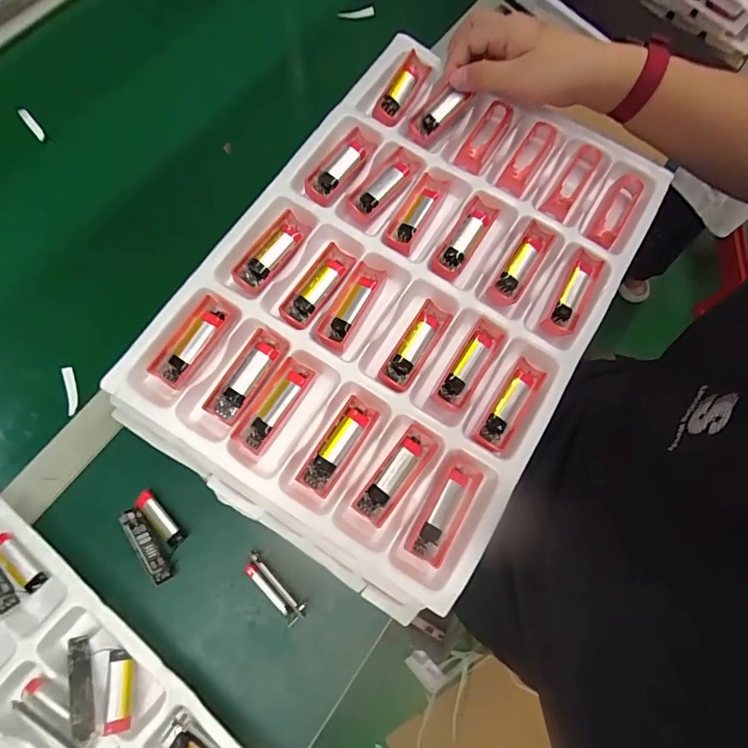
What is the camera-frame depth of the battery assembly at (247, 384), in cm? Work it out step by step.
Edge pixels: (271, 343), (218, 417)
Real size across the view ≈ 7.4 cm
Size in pixels = √((271 − 218)² + (417 − 343)²) = 91 px
Focal length ≈ 440 px
Distance = focal length × real size ÷ size in pixels = 440 × 7.4 ÷ 91 = 35.8 cm
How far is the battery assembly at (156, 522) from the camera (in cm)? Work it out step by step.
Edge pixels: (139, 494), (179, 544)
Real size across the view ≈ 5.5 cm
Size in pixels = √((179 − 139)² + (544 − 494)²) = 64 px
Distance = focal length × real size ÷ size in pixels = 440 × 5.5 ÷ 64 = 37.8 cm
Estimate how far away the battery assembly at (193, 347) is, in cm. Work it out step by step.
Edge pixels: (220, 311), (164, 379)
Real size across the view ≈ 7.3 cm
Size in pixels = √((220 − 164)² + (379 − 311)²) = 88 px
Distance = focal length × real size ÷ size in pixels = 440 × 7.3 ÷ 88 = 36.5 cm
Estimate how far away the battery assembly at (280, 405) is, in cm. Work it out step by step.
Edge pixels: (301, 372), (246, 446)
Real size across the view ≈ 7.5 cm
Size in pixels = √((301 − 246)² + (446 − 372)²) = 92 px
Distance = focal length × real size ÷ size in pixels = 440 × 7.5 ÷ 92 = 35.9 cm
